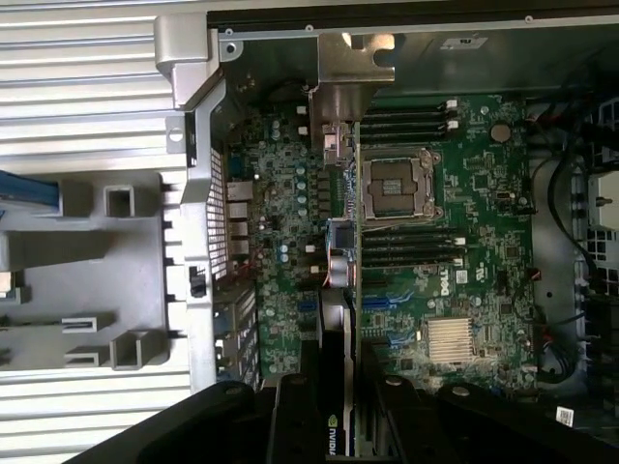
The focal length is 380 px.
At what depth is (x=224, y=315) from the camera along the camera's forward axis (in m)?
0.277

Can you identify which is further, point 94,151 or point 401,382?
point 94,151

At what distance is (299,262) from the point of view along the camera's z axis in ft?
1.267

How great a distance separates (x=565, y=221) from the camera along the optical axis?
1.321 feet

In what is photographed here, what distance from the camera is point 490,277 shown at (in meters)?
0.390

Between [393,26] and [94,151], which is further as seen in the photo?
[94,151]

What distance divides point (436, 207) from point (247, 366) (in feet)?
0.779

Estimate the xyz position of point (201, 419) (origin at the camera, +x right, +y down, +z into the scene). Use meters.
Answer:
(-0.026, 0.044, 0.092)

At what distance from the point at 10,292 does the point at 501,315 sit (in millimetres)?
507

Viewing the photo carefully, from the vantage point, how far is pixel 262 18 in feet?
0.774

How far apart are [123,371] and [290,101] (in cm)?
33.7

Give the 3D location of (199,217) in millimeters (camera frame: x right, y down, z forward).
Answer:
(-68, -11, 236)

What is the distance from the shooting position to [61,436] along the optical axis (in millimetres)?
413

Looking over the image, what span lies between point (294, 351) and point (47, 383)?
0.898 ft

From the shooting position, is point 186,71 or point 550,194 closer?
point 186,71

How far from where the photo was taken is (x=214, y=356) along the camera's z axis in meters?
0.239

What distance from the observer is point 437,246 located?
38.5cm
